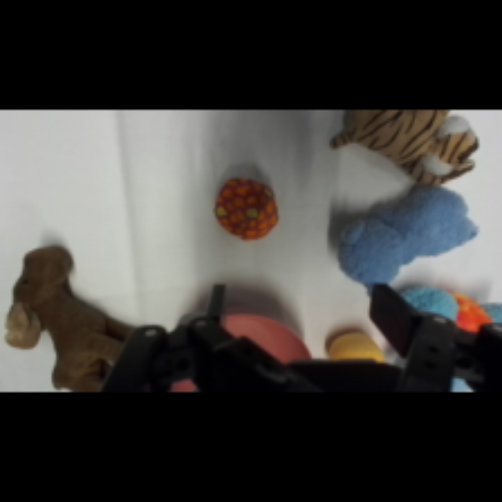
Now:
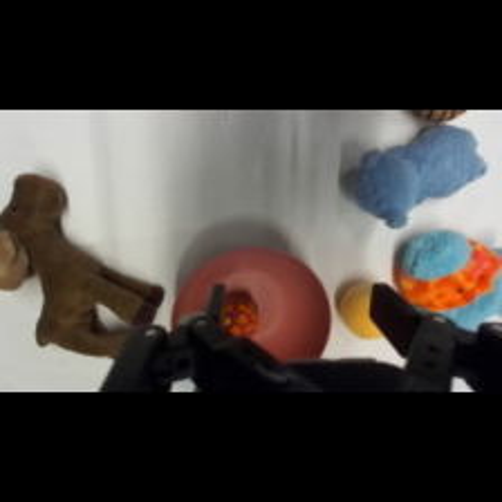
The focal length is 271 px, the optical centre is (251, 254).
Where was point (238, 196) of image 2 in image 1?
[230, 254]
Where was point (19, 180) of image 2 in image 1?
[27, 258]
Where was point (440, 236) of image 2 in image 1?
[427, 295]
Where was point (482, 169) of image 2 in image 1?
[473, 232]
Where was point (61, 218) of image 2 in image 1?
[69, 278]
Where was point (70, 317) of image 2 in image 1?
[80, 369]
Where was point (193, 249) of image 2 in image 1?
[189, 302]
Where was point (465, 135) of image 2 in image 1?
[454, 202]
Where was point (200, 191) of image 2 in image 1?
[193, 251]
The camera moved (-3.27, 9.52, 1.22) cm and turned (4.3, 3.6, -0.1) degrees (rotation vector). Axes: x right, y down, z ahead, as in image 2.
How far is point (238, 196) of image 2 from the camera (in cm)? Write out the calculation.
Same point in image 1: (230, 254)
Lens distortion: small
With the camera's turn undone = (230, 254) rotated by (-4.3, -3.6, 0.1) degrees = (213, 274)
Parallax in y = 274 - 196 = 78 px
Pixels from centre = 274 - 254 = 20 px
Depth = (focal length · move down - pixels from centre · move ahead) / parallax = (271 · 9.52 - 20 · 1.22) / 78 = (2579.92 - 24.4) / 78 = 2555.52 / 78 = 32.8 cm
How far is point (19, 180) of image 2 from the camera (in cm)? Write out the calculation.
Same point in image 1: (27, 258)
Lens distortion: small
With the camera's turn undone = (27, 258) rotated by (-4.3, -3.6, 0.1) degrees = (-4, 279)
Parallax in y = 279 - 180 = 99 px
Pixels from centre = 279 - 254 = 25 px
Depth = (focal length · move down - pixels from centre · move ahead) / parallax = (271 · 9.52 - 25 · 1.22) / 99 = (2579.92 - 30.5) / 99 = 2549.42 / 99 = 25.8 cm
